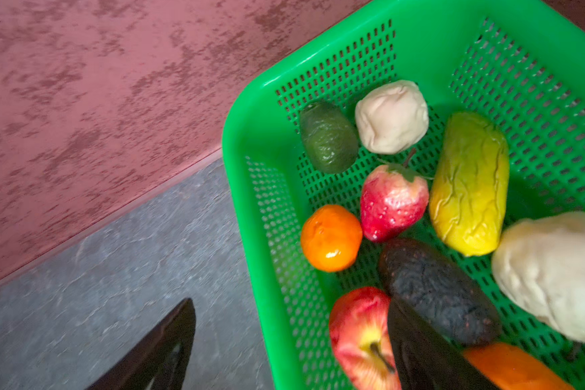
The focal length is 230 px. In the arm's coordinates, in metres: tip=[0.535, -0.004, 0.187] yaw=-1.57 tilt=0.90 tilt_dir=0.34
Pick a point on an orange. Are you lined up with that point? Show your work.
Orange: at (330, 234)
Where the gripper would land if lowered straight down: (346, 290)
Offset right in the picture ~ -0.004 m
Offset up in the picture ~ 0.048 m
Picture right, in the arm's axes = (cos(yaw), sin(yaw)) = (cos(-1.57), sin(-1.57)) = (0.001, -1.000)
Picture up, in the arm's axes = (-sin(yaw), cos(yaw)) = (1.000, 0.001)
Move = offset right * picture right + offset up * picture up = -0.004 * (0.001, -1.000) + 0.048 * (1.000, 0.001) = (0.048, 0.004) m
Goal = tip + move = (0.535, -0.004) + (0.048, 0.004) = (0.583, 0.000) m
Distance to move = sqrt(0.048**2 + 0.004**2) = 0.048 m
Lined up (within 0.02 m)? 0.048 >= 0.02, so no
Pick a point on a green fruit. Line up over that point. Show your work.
Green fruit: at (328, 133)
Where the gripper would land if lowered straight down: (346, 290)
Offset right in the picture ~ 0.006 m (as if seen from straight overhead; perspective puts the point's pixel left of the landing spot)
Offset up in the picture ~ 0.134 m
Picture right, in the arm's axes = (cos(yaw), sin(yaw)) = (cos(-1.57), sin(-1.57)) = (0.001, -1.000)
Picture up, in the arm's axes = (-sin(yaw), cos(yaw)) = (1.000, 0.001)
Move = offset right * picture right + offset up * picture up = 0.006 * (0.001, -1.000) + 0.134 * (1.000, 0.001) = (0.134, -0.006) m
Goal = tip + move = (0.535, -0.004) + (0.134, -0.006) = (0.669, -0.010) m
Distance to move = sqrt(0.134**2 + (-0.006)**2) = 0.134 m
Lined up to begin with (within 0.02 m)? 0.134 >= 0.02, so no
